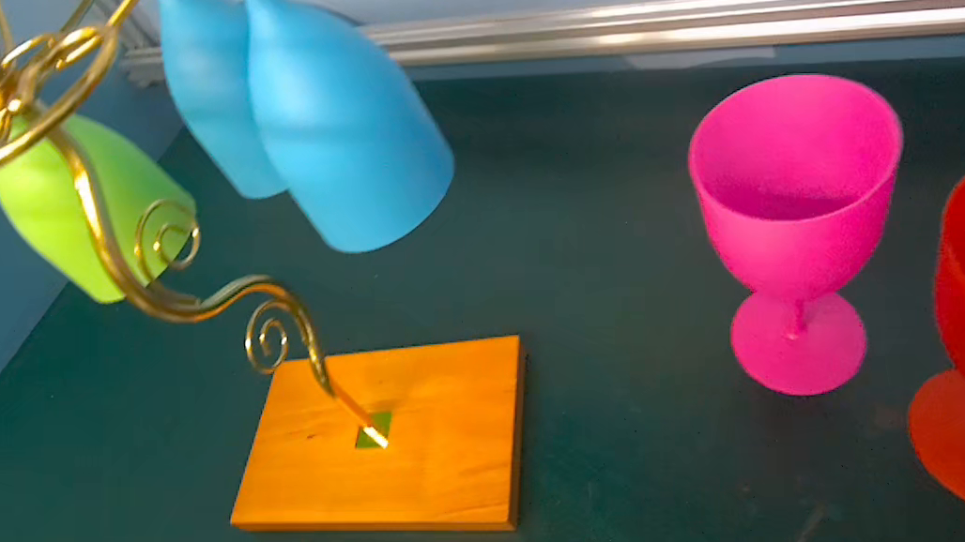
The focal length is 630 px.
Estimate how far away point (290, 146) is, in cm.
29.2
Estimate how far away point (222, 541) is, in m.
0.474
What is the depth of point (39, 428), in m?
0.633
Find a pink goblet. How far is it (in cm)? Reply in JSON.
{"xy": [799, 145], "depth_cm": 32.2}
